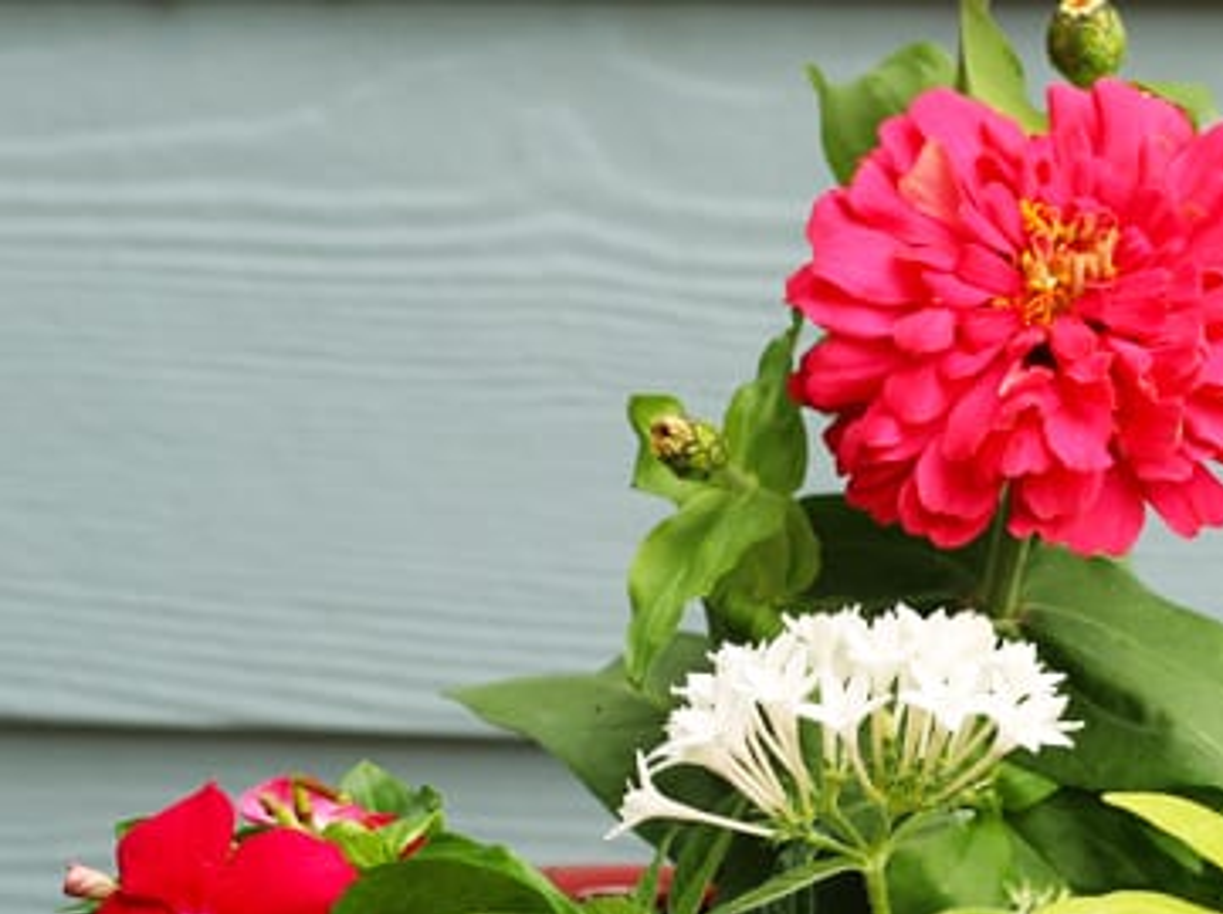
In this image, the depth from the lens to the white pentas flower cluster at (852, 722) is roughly 33 inches.
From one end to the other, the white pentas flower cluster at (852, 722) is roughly 3 inches.
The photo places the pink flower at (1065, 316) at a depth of 36 inches.
